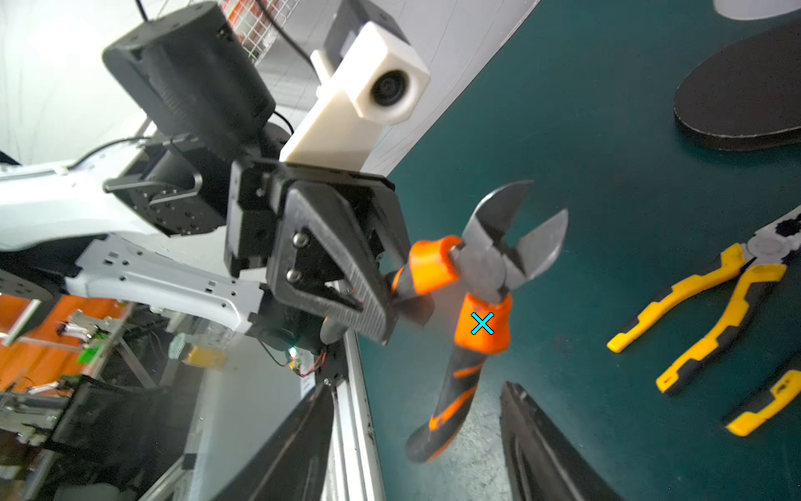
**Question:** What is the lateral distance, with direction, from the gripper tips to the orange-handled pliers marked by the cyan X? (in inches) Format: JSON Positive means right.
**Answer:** {"right_in": 1.1}

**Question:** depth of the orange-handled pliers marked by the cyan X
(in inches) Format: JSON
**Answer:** {"result_in": 4.4}

